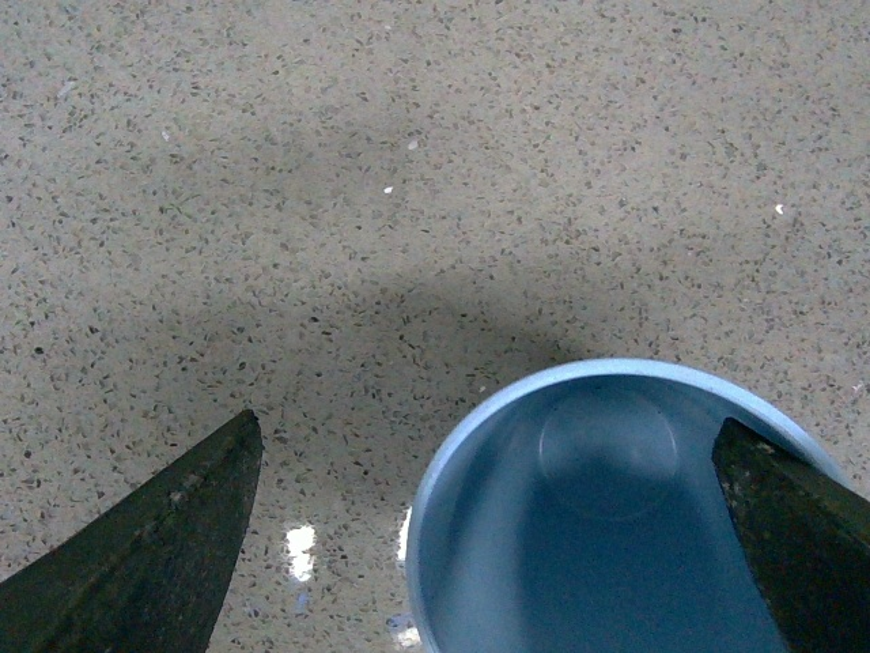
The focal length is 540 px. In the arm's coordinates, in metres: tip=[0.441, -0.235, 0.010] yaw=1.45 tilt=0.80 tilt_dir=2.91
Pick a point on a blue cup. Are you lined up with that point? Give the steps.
Blue cup: at (572, 529)
Going straight down, the gripper lands at: (489, 433)
Gap right in the image: about 0.044 m
Gap up in the image: about -0.023 m
Image right, in the arm's axes = (cos(yaw), sin(yaw)) = (cos(1.45), sin(1.45)) = (0.121, 0.993)
Image up, in the arm's axes = (-sin(yaw), cos(yaw)) = (-0.993, 0.121)
Move = gap right * image right + gap up * image up = 0.044 * (0.121, 0.993) + (-0.023) * (-0.993, 0.121) = (0.028, 0.041) m
Target = tip + move = (0.441, -0.235) + (0.028, 0.041) = (0.469, -0.194) m
Distance to move = sqrt(0.028^2 + 0.041^2) = 0.050 m
Lined up (within 0.02 m)? 0.050 >= 0.02, so no
